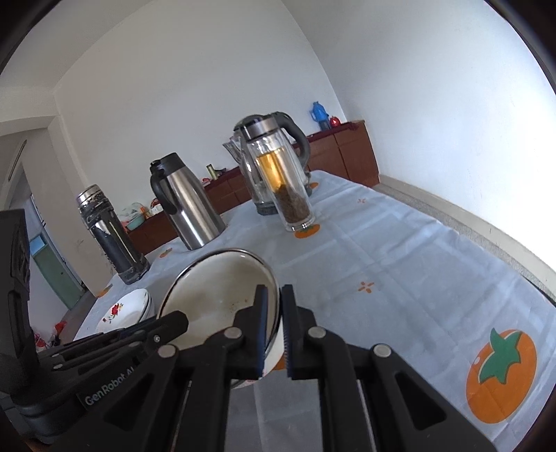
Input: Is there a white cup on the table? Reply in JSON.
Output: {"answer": "yes"}
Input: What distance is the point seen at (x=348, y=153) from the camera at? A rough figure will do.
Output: ~211 cm
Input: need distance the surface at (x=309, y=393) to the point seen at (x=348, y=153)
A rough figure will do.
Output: ~238 cm
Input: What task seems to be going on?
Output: The gripper seems to be grasping or placing a white cup.
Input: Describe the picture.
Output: A black gripper is at a white cup on a table covered with a grey cloth with orange patterns, with several metallic jugs or flasks standing behind it.
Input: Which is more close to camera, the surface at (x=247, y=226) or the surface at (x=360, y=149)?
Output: The surface at (x=247, y=226)
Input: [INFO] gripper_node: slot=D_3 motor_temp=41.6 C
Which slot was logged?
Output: The logged slot is D_3.
